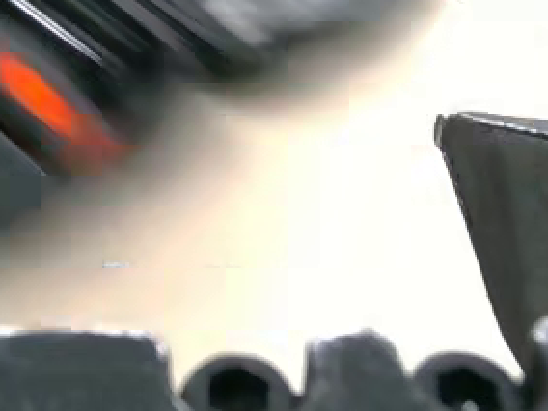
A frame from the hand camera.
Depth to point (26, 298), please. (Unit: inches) Approximately 8.1 in
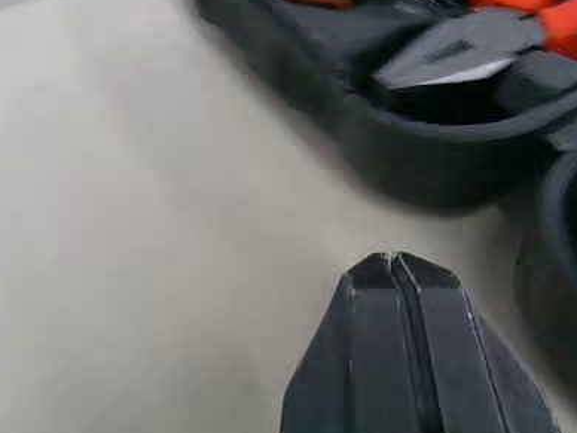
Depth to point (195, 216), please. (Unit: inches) Approximately 5.6 in
